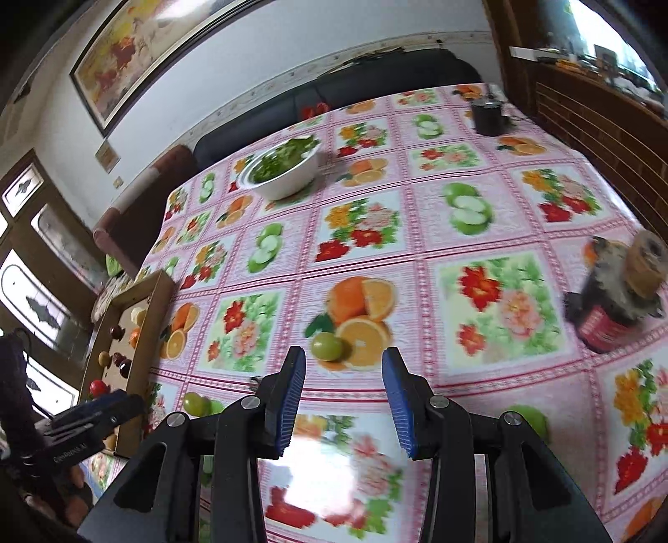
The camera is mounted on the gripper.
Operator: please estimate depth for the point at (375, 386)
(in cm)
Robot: 17.1 centimetres
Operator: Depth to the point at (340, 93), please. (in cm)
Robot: 109.2 centimetres
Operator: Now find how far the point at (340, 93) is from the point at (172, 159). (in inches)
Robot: 48.6 inches
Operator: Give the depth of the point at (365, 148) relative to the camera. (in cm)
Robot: 40.1 centimetres
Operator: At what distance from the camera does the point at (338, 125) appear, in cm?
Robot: 44.0 centimetres
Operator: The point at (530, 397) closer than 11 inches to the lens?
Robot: yes
